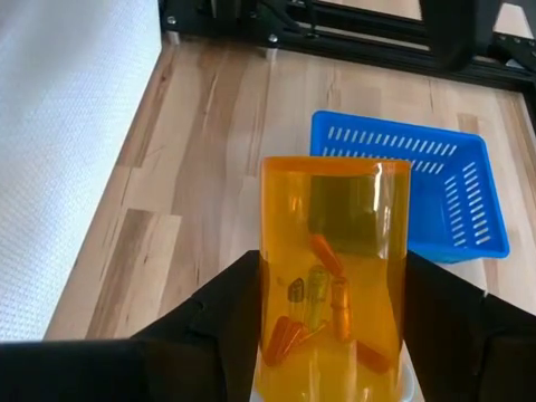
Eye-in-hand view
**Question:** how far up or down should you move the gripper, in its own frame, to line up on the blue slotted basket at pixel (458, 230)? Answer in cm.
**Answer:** 7.8cm down

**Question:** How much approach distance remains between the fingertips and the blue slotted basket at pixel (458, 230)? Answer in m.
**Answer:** 0.192m

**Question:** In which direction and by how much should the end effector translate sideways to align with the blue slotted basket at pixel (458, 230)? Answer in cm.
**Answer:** 13.0cm right

